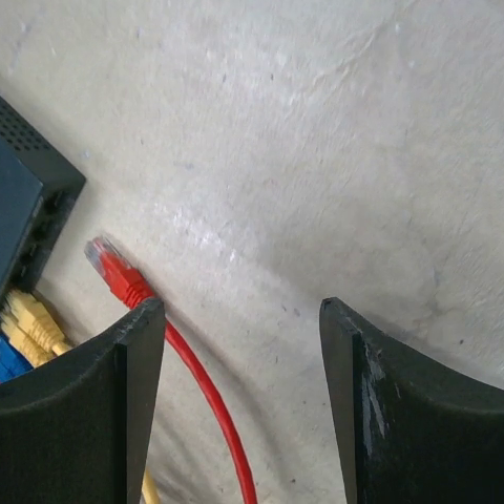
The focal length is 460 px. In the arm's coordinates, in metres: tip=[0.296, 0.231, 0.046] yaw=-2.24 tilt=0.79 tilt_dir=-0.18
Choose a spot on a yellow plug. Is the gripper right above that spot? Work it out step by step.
Yellow plug: pixel (36, 322)
Spot straight below the gripper: (280, 313)
Error right in the picture ≈ -0.120 m
Error up in the picture ≈ -0.014 m
Picture right, in the arm's axes = (cos(yaw), sin(yaw)) = (cos(-2.24), sin(-2.24)) = (-0.620, -0.784)
Picture up, in the arm's axes = (-sin(yaw), cos(yaw)) = (0.784, -0.620)
Move = error right · picture right + error up · picture up = -0.120 · (-0.620, -0.784) + (-0.014) · (0.784, -0.620) = (0.063, 0.103) m
Goal = tip + move = (0.296, 0.231) + (0.063, 0.103) = (0.359, 0.334) m
Distance to move = √(0.063² + 0.103²) = 0.121 m
Lined up (within 0.02 m)? 0.121 ≥ 0.02, so no
